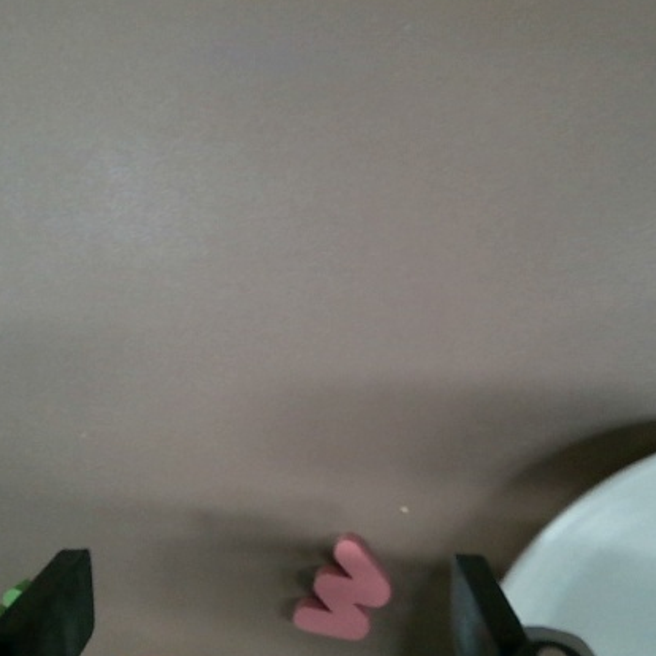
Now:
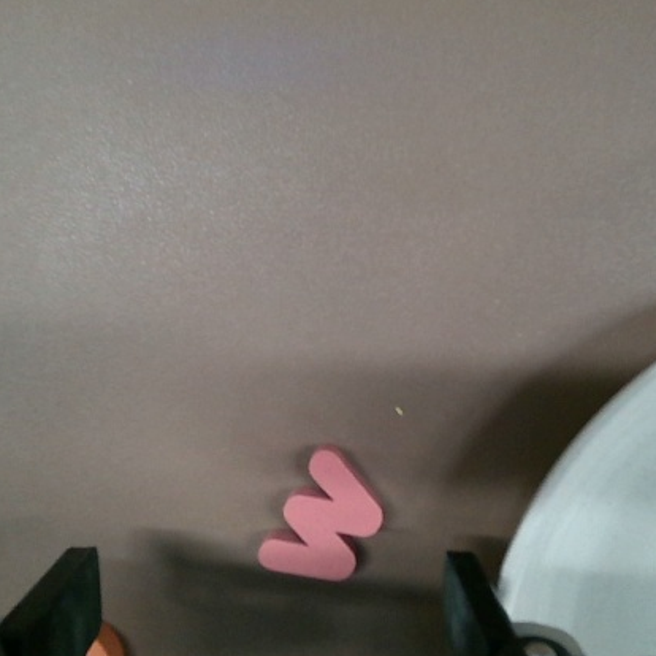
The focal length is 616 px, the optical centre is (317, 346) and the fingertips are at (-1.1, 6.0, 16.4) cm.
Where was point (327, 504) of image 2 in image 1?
[347, 581]
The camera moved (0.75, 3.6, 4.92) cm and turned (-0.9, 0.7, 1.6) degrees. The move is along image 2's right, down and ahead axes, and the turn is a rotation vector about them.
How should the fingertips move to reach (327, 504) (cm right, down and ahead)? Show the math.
Same point in image 1: (347, 581)
Lens distortion: small
Corrected for the turn = (347, 581) rotated by (0.9, -0.7, -1.6) degrees = (346, 569)
Disparity in y = 569 - 504 = 65 px
Pixels from centre = 569 - 346 = 223 px
Depth = (focal length · move down - pixels from centre · move ahead) / disparity = (616 · 3.6 - 223 · 4.92) / 65 = (2217.6 - 1097.16) / 65 = 1120.44 / 65 = 17.2 cm
Right of the camera = (x - centre x) · depth / focal length = (327 - 317) · 17.2 / 616 = 0.3 cm
Down from the camera = (y - centre y) · depth / focal length = (504 - 346) · 17.2 / 616 = 4.4 cm
From the fingertips = (right, down, depth) - fingertips = (0.3, 4.4, 17.2) - (-1.1, 6.0, 16.4) = (1.4, -1.6, 0.8) cm
Between the fingers? maybe
